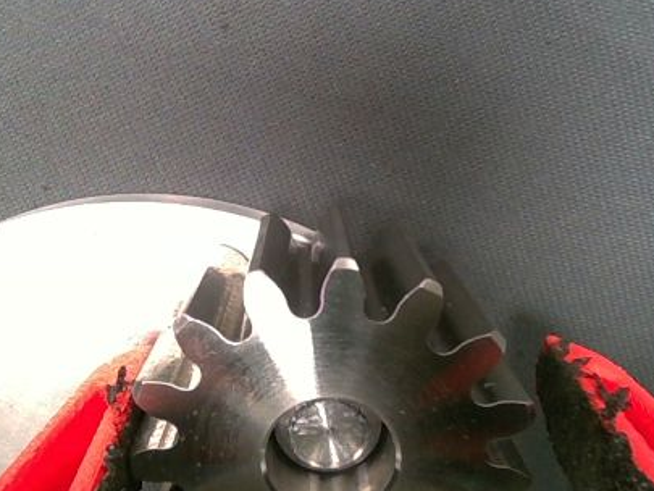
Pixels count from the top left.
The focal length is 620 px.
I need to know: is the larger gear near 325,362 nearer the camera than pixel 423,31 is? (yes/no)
yes
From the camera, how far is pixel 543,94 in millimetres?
104 millimetres
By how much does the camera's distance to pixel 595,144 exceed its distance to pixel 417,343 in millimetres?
32 millimetres
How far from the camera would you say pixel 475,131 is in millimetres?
105 millimetres
